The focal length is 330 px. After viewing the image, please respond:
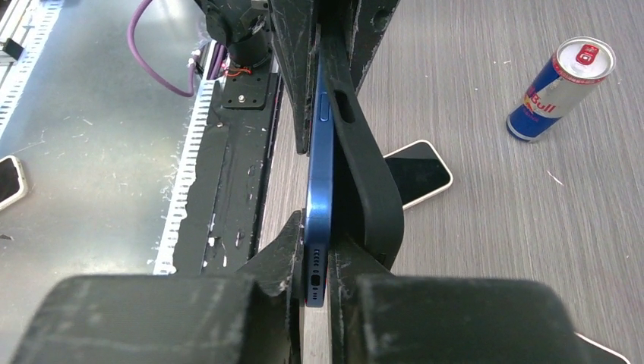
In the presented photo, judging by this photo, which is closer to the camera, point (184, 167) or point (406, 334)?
point (406, 334)

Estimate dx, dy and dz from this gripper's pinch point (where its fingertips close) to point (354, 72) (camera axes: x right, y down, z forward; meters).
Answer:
(0.018, -0.072, 0.012)

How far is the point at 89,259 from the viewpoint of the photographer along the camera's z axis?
45.0cm

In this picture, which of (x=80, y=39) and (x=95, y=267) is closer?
(x=95, y=267)

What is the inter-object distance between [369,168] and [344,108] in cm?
2.9

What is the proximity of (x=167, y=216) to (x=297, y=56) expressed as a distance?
0.382 m

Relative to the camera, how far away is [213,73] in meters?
0.539

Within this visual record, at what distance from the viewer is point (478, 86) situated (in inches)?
18.67

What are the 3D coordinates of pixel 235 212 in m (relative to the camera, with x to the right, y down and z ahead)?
(-0.121, 0.041, 0.451)

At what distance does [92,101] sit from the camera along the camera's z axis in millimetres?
550

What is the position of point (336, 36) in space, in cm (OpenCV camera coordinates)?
(0.6, -6.7, 14.9)

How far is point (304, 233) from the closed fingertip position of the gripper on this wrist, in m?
0.049

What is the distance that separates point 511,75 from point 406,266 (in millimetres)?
320

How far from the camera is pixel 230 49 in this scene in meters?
0.488

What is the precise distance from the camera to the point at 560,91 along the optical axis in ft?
1.106

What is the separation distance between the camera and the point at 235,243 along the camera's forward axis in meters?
0.436

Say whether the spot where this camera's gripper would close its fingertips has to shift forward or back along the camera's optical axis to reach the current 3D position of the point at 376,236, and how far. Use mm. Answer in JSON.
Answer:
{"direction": "back", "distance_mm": 50}

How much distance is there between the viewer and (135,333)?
30 mm

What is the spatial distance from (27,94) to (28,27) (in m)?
0.166

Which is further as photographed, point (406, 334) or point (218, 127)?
point (218, 127)

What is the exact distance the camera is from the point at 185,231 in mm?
448

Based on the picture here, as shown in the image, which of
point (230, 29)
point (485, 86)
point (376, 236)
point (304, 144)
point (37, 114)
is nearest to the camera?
point (376, 236)

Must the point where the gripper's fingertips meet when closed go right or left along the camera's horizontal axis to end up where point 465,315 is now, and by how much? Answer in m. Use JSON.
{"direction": "right", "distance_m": 0.017}

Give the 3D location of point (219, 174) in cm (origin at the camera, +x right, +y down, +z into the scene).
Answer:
(-15.1, -1.2, 47.2)

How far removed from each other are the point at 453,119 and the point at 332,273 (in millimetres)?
433

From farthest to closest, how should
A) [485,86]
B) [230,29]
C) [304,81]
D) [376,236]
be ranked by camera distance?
1. [485,86]
2. [230,29]
3. [304,81]
4. [376,236]

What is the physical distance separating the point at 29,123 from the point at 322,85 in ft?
2.139
